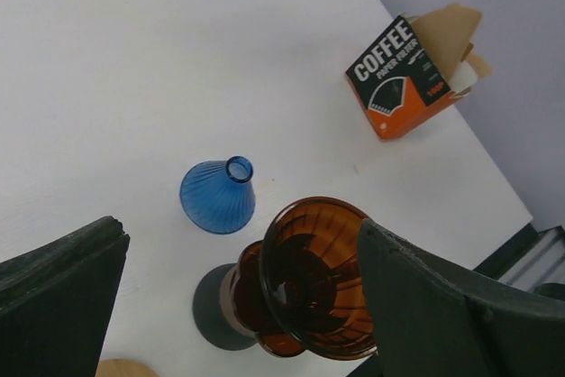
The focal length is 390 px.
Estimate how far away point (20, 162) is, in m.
0.410
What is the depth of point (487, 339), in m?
0.064
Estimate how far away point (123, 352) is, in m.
0.375
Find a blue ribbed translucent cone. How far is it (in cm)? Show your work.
Location: (215, 188)
Edge pixels: (180, 198), (253, 193)
Span in pixels = √((253 − 180)² + (198 − 193)²) = 73 px
Physical span ≈ 8.5 cm
Distance from the camera = focal length × physical span ÷ span in pixels = 390 × 8.5 ÷ 73 = 45.4 cm
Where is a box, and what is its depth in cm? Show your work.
Location: (414, 73)
Edge pixels: (360, 101), (477, 27)
Span in pixels = √((477 − 360)² + (101 − 27)²) = 138 px
Physical span ≈ 19.2 cm
Distance from the camera = focal length × physical span ÷ span in pixels = 390 × 19.2 ÷ 138 = 54.3 cm
